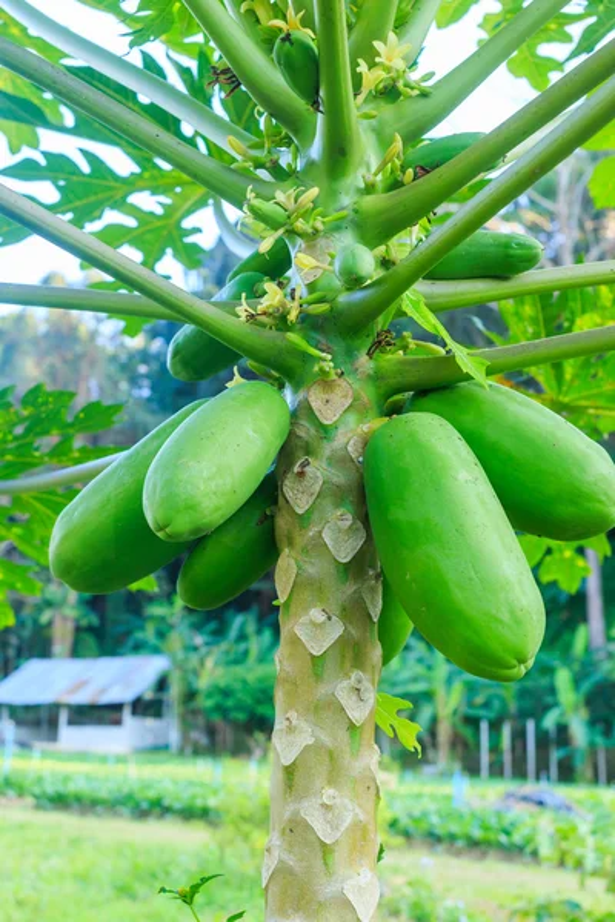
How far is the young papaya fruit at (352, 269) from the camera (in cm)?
121.3
